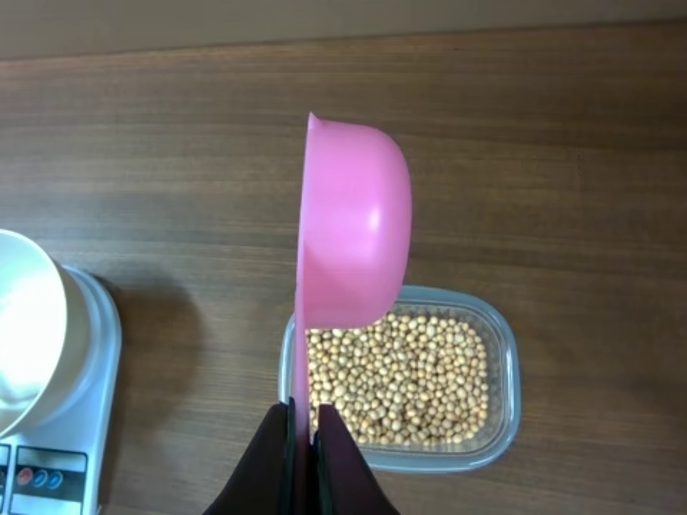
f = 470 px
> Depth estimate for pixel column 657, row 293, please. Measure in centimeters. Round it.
39 cm.
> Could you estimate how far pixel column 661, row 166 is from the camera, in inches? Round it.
17 in.
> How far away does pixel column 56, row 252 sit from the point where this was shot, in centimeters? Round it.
44 cm.
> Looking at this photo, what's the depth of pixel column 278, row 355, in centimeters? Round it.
40 cm.
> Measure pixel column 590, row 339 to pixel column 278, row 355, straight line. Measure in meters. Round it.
0.25 m.
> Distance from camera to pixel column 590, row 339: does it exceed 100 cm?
No.
